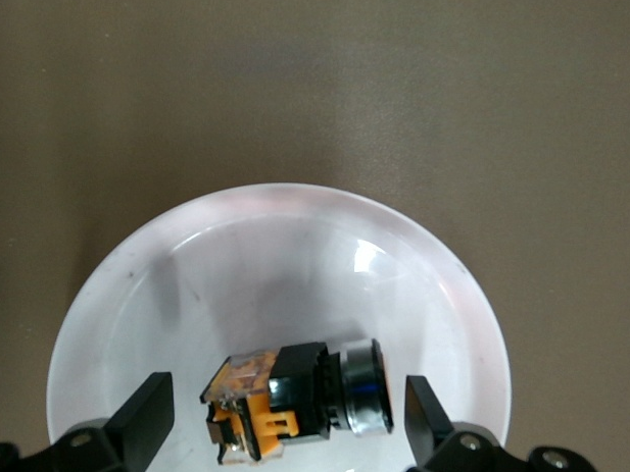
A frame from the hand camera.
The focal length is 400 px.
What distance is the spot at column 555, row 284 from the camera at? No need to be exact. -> Its depth is about 0.17m.
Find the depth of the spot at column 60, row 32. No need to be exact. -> 0.15m from the camera.
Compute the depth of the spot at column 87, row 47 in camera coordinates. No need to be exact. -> It's roughly 0.15m from the lens.
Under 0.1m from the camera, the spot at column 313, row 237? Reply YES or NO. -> NO
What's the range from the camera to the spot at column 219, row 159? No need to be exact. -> About 0.16m from the camera.
